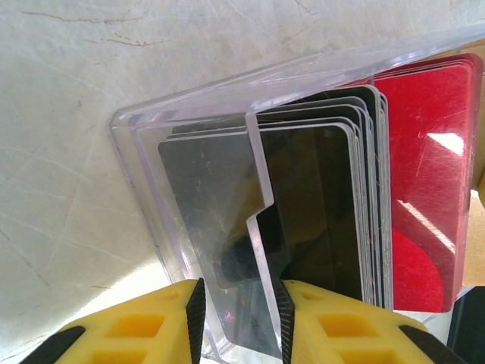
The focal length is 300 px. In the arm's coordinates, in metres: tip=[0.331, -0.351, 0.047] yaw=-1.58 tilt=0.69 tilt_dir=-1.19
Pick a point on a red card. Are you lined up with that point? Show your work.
Red card: at (424, 190)
Spot straight below the gripper: (239, 294)
Error right in the image ≈ 0.046 m
Error up in the image ≈ 0.032 m
Image right, in the arm's axes = (cos(yaw), sin(yaw)) = (cos(-1.58), sin(-1.58)) = (-0.009, -1.000)
Image up, in the arm's axes = (-sin(yaw), cos(yaw)) = (1.000, -0.009)
Move = error right * image right + error up * image up = 0.046 * (-0.009, -1.000) + 0.032 * (1.000, -0.009) = (0.032, -0.046) m
New position = tip + move = (0.331, -0.351) + (0.032, -0.046) = (0.363, -0.397) m
Length of the move = sqrt(0.032^2 + (-0.046)^2) = 0.056 m
Lined up (within 0.02 m)? 0.056 >= 0.02, so no
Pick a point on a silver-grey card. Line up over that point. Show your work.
Silver-grey card: at (205, 213)
Spot straight below the gripper: (239, 294)
Error right in the image ≈ -0.007 m
Error up in the image ≈ 0.027 m
Image right, in the arm's axes = (cos(yaw), sin(yaw)) = (cos(-1.58), sin(-1.58)) = (-0.009, -1.000)
Image up, in the arm's axes = (-sin(yaw), cos(yaw)) = (1.000, -0.009)
Move = error right * image right + error up * image up = -0.007 * (-0.009, -1.000) + 0.027 * (1.000, -0.009) = (0.027, 0.007) m
New position = tip + move = (0.331, -0.351) + (0.027, 0.007) = (0.358, -0.344) m
Length of the move = sqrt(0.027^2 + 0.007^2) = 0.028 m
Lined up before moving (within 0.02 m)? 0.028 >= 0.02, so no
